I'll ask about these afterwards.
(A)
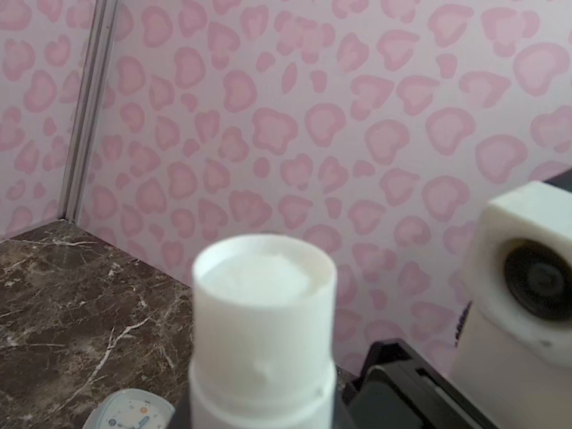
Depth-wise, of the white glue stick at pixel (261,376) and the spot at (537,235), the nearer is the white glue stick at pixel (261,376).
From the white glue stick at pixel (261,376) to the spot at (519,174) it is 701 millimetres.
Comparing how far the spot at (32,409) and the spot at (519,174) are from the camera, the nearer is the spot at (32,409).
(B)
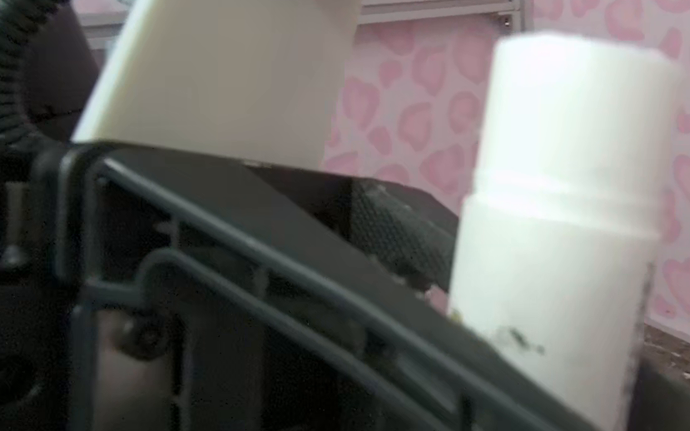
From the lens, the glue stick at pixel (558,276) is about 58 millimetres away.
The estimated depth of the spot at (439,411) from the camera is 60 millimetres.
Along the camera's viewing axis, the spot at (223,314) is 91 millimetres out.
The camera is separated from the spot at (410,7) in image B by 710 millimetres.
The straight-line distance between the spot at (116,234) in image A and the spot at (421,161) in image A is 630 millimetres.
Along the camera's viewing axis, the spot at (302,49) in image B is 129 millimetres out.
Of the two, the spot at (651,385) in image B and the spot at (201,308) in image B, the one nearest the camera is the spot at (651,385) in image B.
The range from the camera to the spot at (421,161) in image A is 681 millimetres.
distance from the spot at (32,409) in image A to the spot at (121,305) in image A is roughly 207 millimetres
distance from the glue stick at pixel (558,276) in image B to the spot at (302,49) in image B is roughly 87 millimetres
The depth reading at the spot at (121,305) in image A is 644 millimetres.
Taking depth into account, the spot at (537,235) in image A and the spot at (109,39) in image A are 830 millimetres apart.
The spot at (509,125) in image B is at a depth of 62 millimetres.
